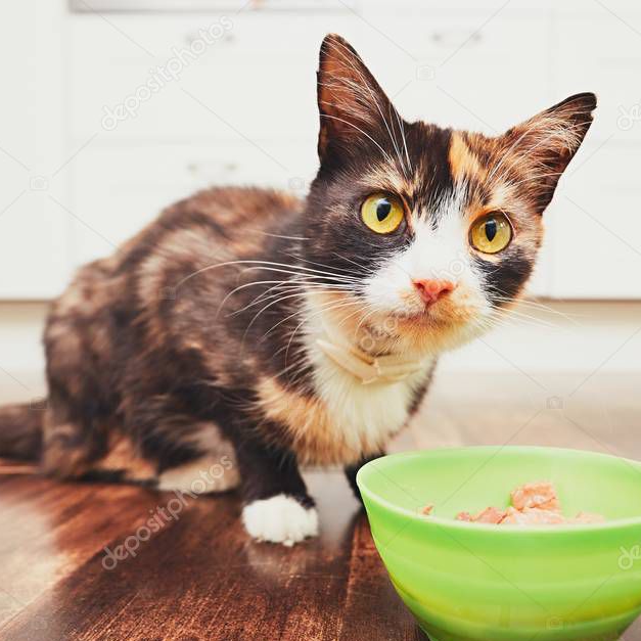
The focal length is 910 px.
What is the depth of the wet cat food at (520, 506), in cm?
32.9
